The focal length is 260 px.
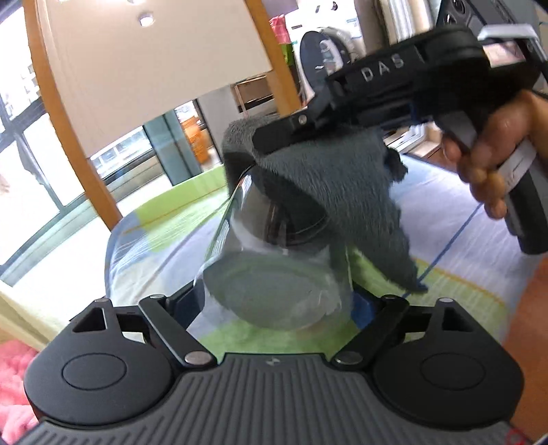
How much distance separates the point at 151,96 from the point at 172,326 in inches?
23.33

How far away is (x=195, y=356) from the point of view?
6.2 centimetres

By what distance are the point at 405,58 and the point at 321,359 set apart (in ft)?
0.455

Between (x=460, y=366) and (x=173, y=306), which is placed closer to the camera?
(x=460, y=366)

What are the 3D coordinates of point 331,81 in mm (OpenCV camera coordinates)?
(29, -74, 117)

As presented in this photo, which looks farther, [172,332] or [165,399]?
[172,332]

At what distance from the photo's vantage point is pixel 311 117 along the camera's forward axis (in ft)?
0.401

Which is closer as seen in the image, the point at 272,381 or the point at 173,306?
the point at 272,381

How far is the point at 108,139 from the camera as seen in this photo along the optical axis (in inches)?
19.14

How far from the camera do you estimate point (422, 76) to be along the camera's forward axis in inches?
3.99

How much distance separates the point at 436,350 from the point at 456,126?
0.129 meters

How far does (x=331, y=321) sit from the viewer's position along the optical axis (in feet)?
0.373

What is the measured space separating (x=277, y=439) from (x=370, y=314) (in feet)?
0.249

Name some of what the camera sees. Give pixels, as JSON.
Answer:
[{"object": "cloth", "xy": [343, 192]}, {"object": "bed sheet", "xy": [462, 212]}, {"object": "container", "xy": [274, 267]}]

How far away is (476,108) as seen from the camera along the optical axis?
10.7 centimetres

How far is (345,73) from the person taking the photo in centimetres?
11.3

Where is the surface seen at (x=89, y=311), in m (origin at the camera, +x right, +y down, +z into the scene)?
(-0.071, 0.033, 0.075)

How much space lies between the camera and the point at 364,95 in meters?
0.113
